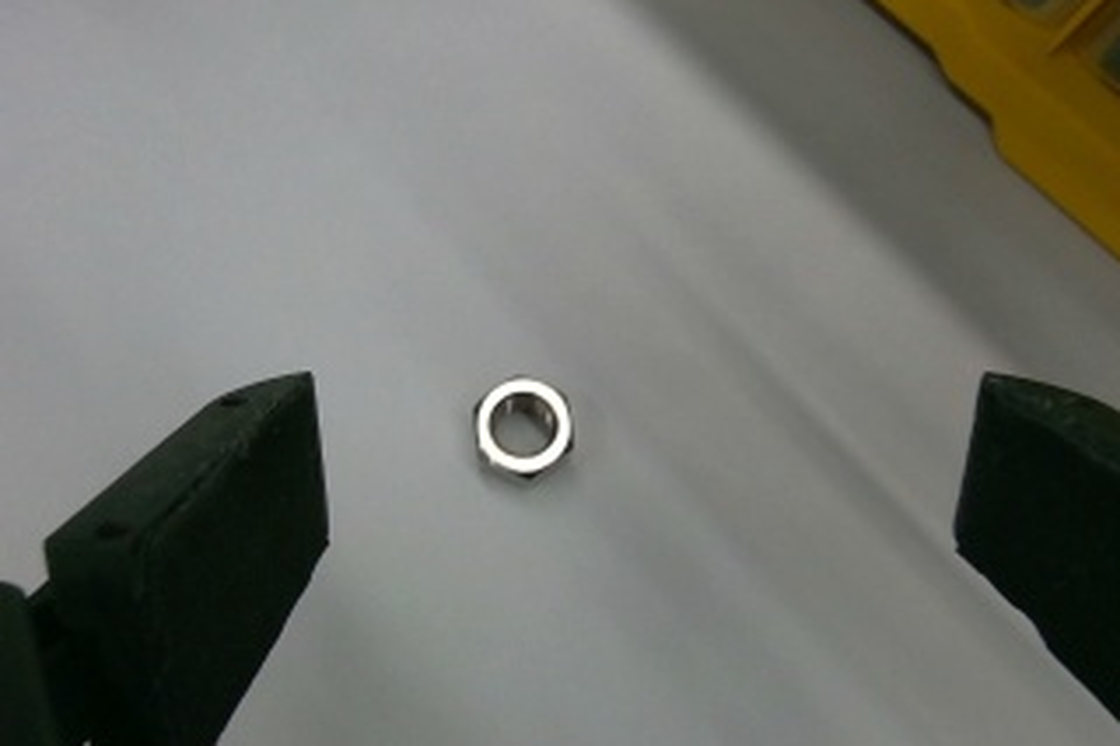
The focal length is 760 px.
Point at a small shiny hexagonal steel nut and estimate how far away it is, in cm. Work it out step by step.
Location: (526, 397)
Edge pixels: (525, 380), (525, 478)
Apparent span = 478 - 380 = 98 px
Physical span ≈ 2.2 cm
Distance from the camera = focal length * physical span / apparent span = 760 * 2.2 / 98 = 17.1 cm
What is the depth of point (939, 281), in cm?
19.6
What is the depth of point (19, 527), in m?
0.160
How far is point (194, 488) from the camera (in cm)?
7.1
